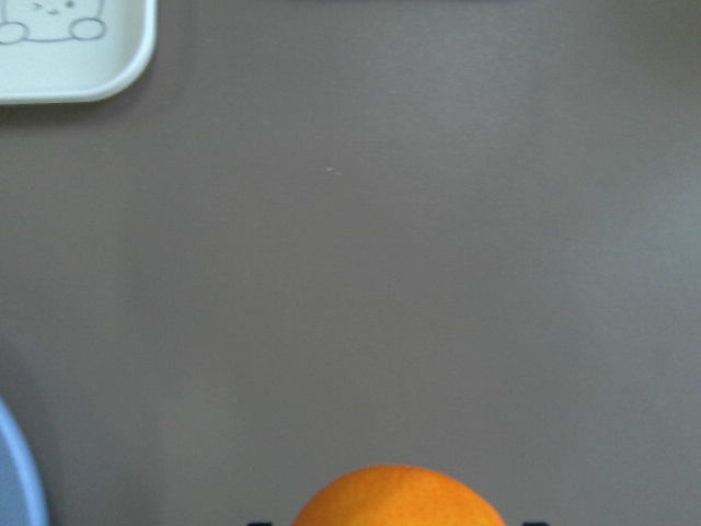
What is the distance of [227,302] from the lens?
0.816 feet

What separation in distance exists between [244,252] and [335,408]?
0.09 metres

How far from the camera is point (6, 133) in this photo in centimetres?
27.1

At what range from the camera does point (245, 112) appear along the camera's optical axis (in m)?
0.26

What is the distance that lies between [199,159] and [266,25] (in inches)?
3.11

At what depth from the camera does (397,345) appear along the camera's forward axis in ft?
0.79

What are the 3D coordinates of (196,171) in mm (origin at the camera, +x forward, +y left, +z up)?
(259, 79, 46)

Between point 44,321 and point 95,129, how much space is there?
102 mm

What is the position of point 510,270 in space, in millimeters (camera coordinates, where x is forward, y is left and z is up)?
(239, -75, -4)

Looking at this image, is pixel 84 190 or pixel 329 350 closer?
pixel 329 350

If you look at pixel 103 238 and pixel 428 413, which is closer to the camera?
pixel 428 413

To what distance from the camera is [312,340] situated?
24.3cm

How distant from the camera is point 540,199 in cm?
24.2

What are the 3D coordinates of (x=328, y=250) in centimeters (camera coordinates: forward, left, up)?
(24.8, 1.2, 0.5)

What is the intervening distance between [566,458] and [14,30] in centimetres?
35.8

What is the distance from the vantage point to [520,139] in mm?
246

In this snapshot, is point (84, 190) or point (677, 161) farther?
point (84, 190)

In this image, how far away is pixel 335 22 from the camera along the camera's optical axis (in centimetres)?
26.3

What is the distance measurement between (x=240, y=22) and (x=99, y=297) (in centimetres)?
16.0

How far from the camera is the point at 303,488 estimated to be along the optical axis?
234 mm

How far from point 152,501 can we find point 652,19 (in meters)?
0.34
